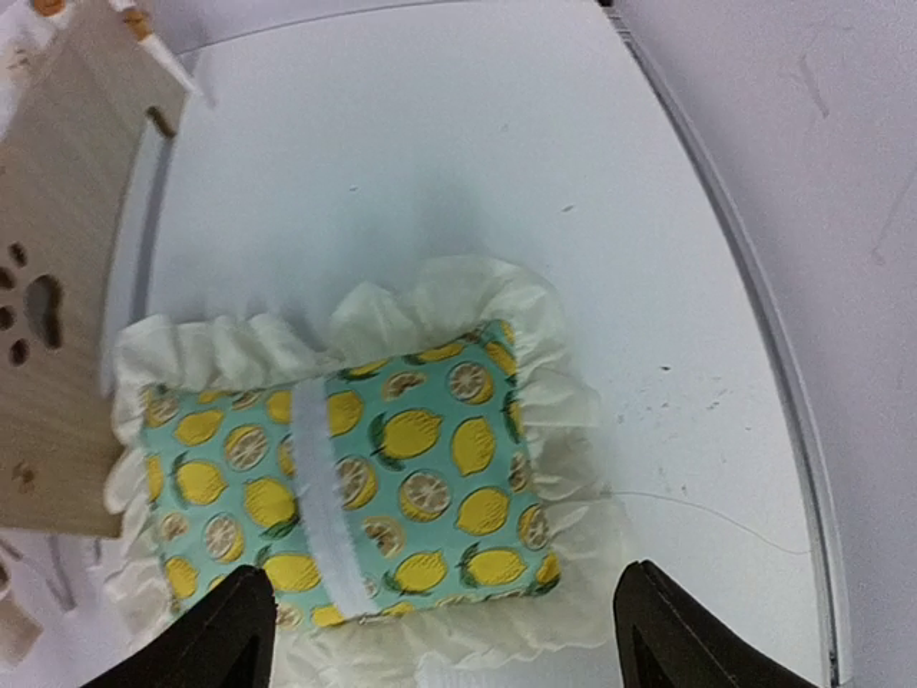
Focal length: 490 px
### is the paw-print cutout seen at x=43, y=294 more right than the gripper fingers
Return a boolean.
False

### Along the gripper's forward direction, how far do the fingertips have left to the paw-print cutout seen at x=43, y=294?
Around 0.113 m

